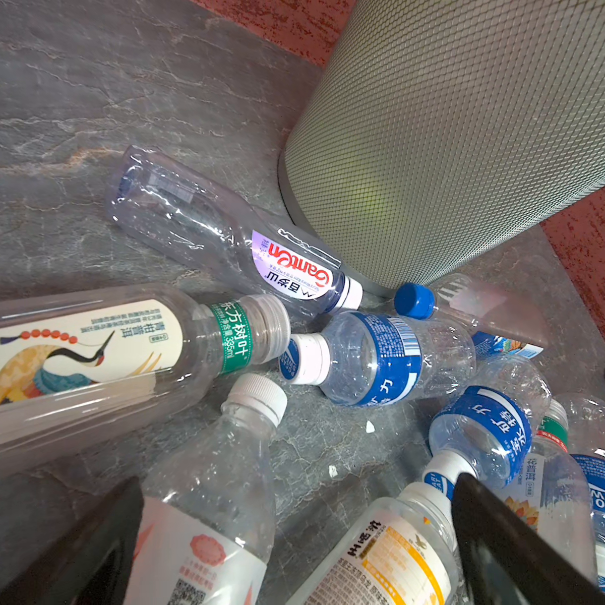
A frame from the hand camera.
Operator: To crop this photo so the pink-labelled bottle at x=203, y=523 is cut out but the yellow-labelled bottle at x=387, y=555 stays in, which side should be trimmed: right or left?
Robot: left
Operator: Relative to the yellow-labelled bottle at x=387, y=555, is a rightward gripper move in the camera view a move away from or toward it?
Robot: toward
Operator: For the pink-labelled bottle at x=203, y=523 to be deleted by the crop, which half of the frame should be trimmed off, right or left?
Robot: left
